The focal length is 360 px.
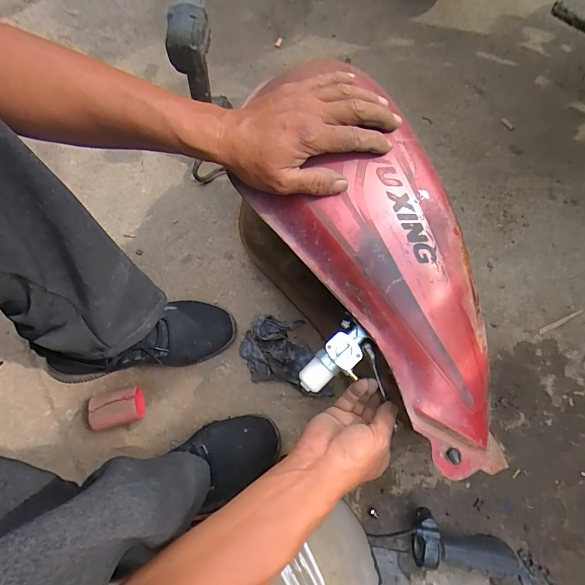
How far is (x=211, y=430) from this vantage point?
51.4 cm

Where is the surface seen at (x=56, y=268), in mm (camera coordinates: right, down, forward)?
(-244, -24, 374)

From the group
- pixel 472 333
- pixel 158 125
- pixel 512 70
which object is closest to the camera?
pixel 158 125

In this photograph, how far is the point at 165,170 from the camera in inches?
29.62

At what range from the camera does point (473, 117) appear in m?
0.886

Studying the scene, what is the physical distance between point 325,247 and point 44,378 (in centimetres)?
52.3

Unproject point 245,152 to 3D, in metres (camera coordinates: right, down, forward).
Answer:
(-0.044, -0.132, 0.341)

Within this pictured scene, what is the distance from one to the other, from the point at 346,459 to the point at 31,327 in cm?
35.4

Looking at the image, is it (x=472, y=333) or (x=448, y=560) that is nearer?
(x=472, y=333)

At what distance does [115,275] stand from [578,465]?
704mm

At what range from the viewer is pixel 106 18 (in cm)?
88.0

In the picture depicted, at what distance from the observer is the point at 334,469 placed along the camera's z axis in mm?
344

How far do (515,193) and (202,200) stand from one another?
2.095 feet

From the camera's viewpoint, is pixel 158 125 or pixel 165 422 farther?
pixel 165 422

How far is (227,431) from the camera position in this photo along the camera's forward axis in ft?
1.706

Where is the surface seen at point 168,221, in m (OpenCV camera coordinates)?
(-0.241, -0.138, 0.703)

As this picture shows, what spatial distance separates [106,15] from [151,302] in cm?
84.0

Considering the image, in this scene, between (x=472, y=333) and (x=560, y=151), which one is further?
(x=560, y=151)

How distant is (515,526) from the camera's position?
0.524m

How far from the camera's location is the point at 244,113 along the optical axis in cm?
34.2

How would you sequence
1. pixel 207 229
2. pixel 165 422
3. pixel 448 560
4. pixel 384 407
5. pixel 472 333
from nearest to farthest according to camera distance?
pixel 472 333 → pixel 384 407 → pixel 448 560 → pixel 165 422 → pixel 207 229

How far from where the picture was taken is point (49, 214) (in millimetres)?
318

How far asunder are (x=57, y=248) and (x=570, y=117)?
3.381 ft
